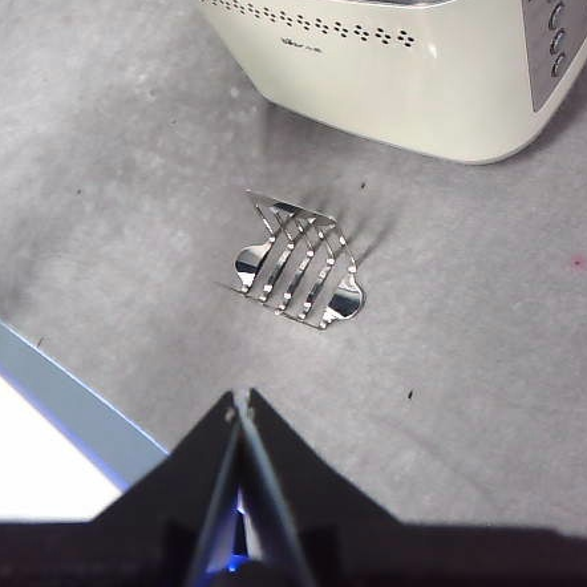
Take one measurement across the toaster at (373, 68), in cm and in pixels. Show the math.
Physical size ≈ 23.3 cm
Endpoints: (242, 68), (581, 68)
Size in pixels = 581 − 242 = 339 px
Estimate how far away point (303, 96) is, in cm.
44.9
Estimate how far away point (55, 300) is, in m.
0.577
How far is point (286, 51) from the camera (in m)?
0.395
